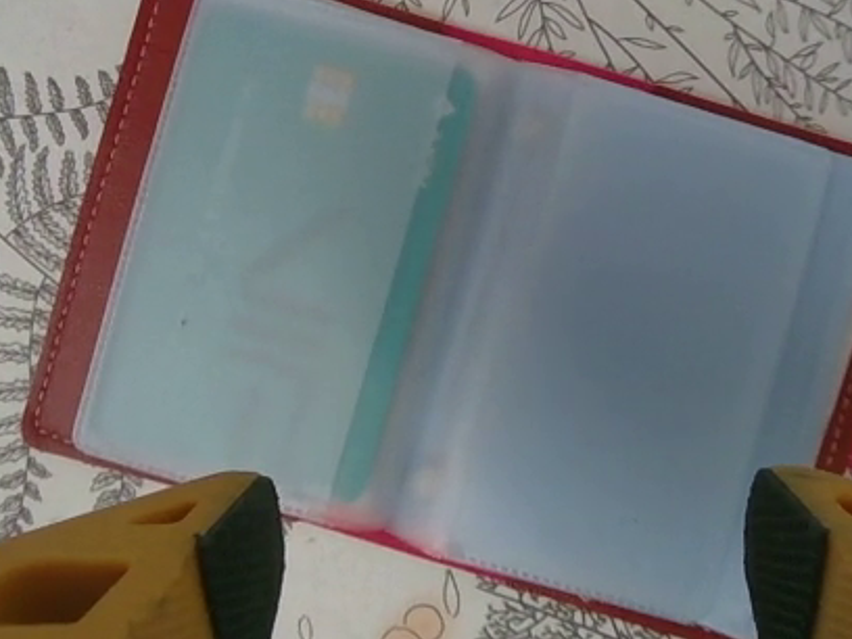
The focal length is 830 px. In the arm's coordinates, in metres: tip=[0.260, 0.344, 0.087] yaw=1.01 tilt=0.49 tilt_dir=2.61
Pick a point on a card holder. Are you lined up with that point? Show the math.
Card holder: pixel (466, 276)
Spot straight below the gripper: (519, 399)
Offset right in the picture ~ -0.010 m
Offset up in the picture ~ 0.024 m
Picture right, in the arm's axes = (cos(yaw), sin(yaw)) = (cos(1.01), sin(1.01)) = (0.532, 0.847)
Picture up, in the arm's axes = (-sin(yaw), cos(yaw)) = (-0.847, 0.532)
Move = offset right * picture right + offset up * picture up = -0.010 * (0.532, 0.847) + 0.024 * (-0.847, 0.532) = (-0.026, 0.004) m
Goal = tip + move = (0.260, 0.344) + (-0.026, 0.004) = (0.234, 0.348) m
Distance to move = sqrt((-0.026)**2 + 0.004**2) = 0.026 m
Lined up (within 0.02 m)? 0.026 >= 0.02, so no
